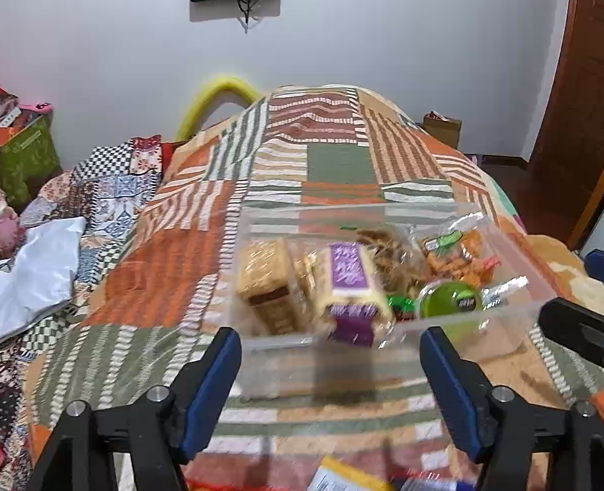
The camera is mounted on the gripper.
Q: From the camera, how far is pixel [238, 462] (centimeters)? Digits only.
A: 17.6
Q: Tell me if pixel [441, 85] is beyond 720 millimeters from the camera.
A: Yes
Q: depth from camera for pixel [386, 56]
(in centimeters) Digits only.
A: 136.0
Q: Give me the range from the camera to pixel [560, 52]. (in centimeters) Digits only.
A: 124.1
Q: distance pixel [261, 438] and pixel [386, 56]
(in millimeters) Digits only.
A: 1692
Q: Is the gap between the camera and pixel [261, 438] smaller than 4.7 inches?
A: No
